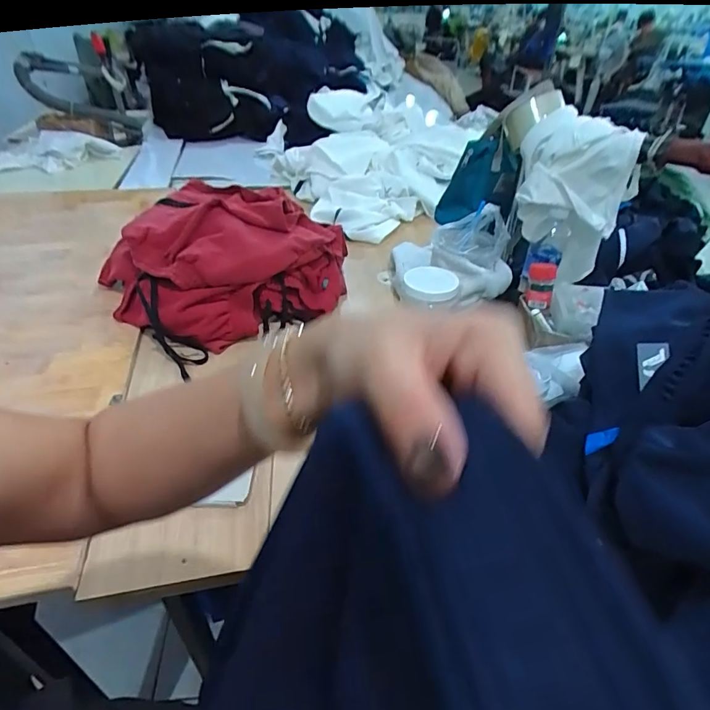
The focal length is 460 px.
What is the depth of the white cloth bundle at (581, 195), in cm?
81.5
